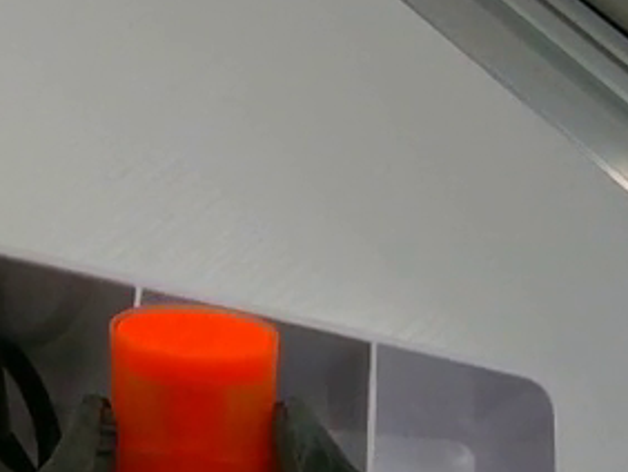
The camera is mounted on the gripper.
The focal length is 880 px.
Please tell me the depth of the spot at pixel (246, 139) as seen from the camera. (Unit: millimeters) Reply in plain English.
The distance from the camera to the spot at pixel (246, 139) is 313 millimeters.
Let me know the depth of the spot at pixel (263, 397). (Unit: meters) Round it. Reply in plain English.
From the viewpoint of this photo, the spot at pixel (263, 397) is 0.13 meters away.
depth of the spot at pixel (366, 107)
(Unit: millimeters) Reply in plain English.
Along the camera's viewing axis, the spot at pixel (366, 107) is 323 millimeters out.
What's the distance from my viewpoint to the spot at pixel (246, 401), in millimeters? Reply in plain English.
The spot at pixel (246, 401) is at a depth of 122 millimeters.
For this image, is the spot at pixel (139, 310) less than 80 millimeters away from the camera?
no
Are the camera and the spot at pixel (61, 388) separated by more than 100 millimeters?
yes
